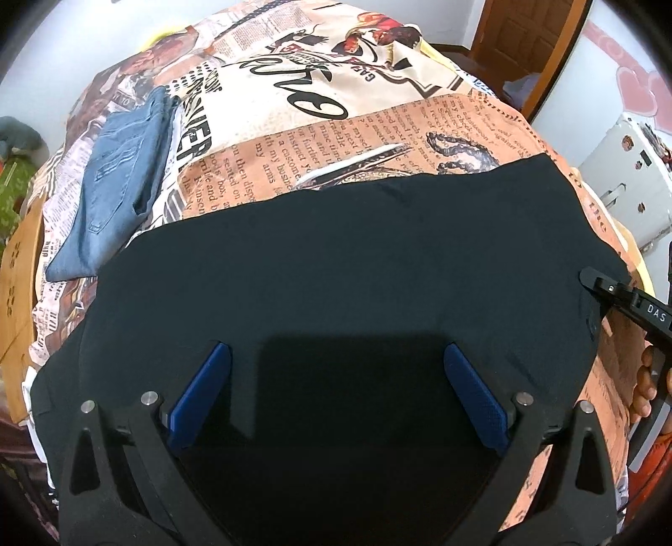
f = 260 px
Point <190, 307> sits 127 millimeters from the camera.
Ranking point <292, 312> and point <312, 136> by depth, the farther comes out as point <312, 136>.
From the viewpoint of this photo, point <439, 232> is 150 millimeters away.
The Euclidean distance from point <302, 195> to point <439, 232> measures 92 millimeters.
From the viewpoint of this photo, point <302, 195> is 167 millimeters away.
